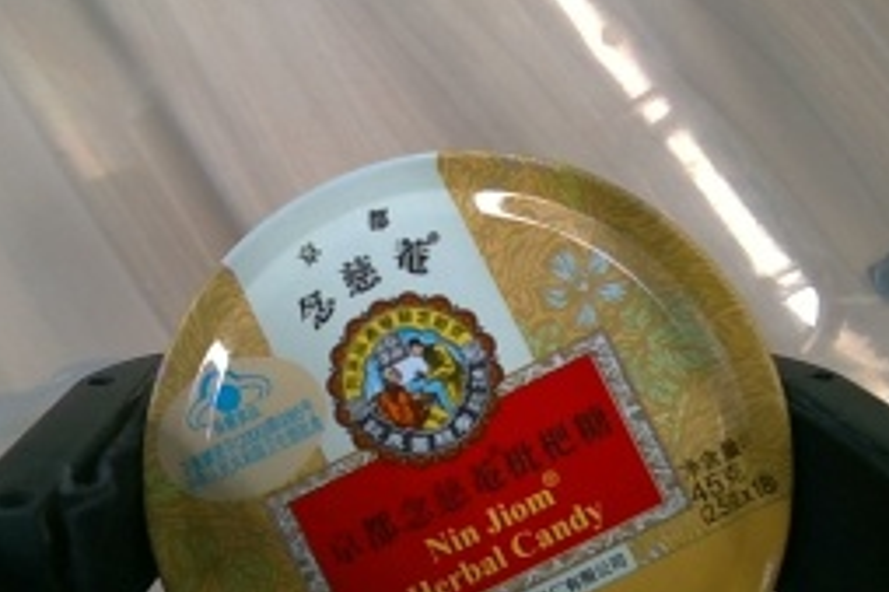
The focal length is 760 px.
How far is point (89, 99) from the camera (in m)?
0.19
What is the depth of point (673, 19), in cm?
17.6
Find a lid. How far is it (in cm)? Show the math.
Location: (470, 485)
Opposite edges: (148, 458), (789, 458)
Apparent size = 789 - 148 = 641 px
Real size: about 6.5 cm
Depth = focal length * real size / apparent size = 760 * 6.5 / 641 = 7.7 cm
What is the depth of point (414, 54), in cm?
18.2
